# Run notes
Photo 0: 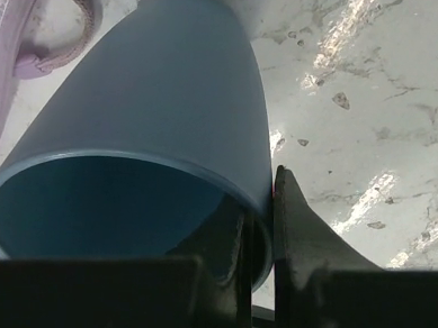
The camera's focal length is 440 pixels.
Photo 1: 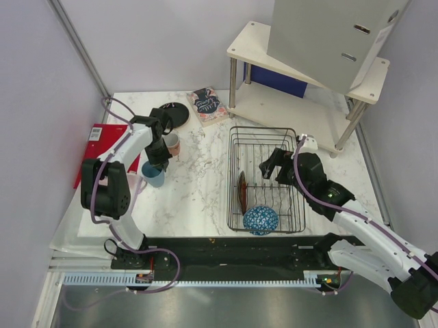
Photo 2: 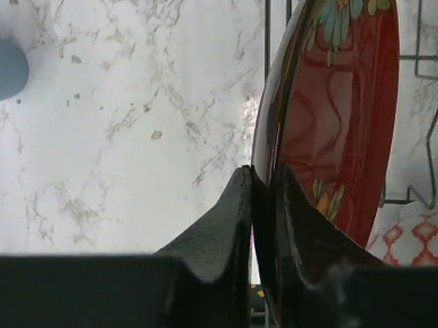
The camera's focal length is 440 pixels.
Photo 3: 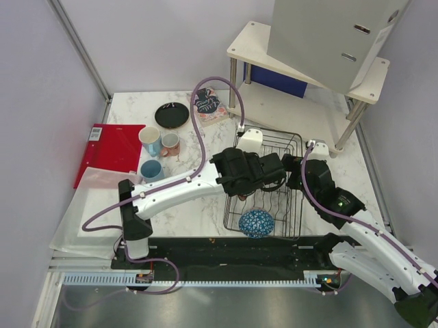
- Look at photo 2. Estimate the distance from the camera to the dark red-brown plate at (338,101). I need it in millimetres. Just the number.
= 195
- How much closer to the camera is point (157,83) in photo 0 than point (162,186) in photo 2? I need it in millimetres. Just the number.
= 289
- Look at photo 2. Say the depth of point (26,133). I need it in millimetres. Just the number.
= 444
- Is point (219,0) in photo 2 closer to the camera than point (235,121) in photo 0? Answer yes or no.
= No.
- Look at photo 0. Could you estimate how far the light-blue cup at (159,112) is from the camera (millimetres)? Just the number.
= 109
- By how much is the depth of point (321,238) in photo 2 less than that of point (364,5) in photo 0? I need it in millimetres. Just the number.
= 84
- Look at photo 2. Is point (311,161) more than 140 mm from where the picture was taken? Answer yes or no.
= Yes.
